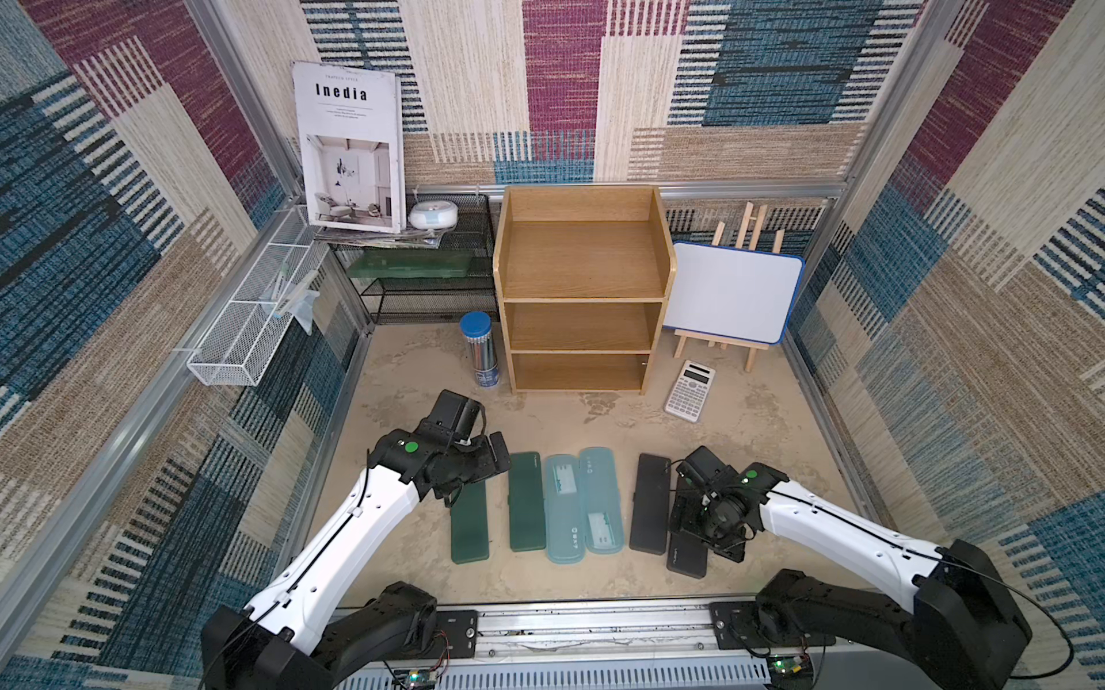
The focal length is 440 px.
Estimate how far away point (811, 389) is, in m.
1.131
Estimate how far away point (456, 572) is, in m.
0.819
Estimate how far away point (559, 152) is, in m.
0.910
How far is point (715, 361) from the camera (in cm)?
112.2
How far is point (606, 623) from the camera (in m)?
0.777
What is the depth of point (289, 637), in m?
0.388
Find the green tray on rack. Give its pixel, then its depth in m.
(373, 263), 1.008 m
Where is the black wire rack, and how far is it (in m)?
(458, 278), 0.959 m
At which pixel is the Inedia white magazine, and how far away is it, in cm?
(354, 144), 79.5 cm
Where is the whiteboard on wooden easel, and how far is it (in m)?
(743, 295), 1.011 m
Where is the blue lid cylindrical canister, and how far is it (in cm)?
(476, 326), 93.8 cm
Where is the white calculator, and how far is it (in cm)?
(688, 397), 104.2 cm
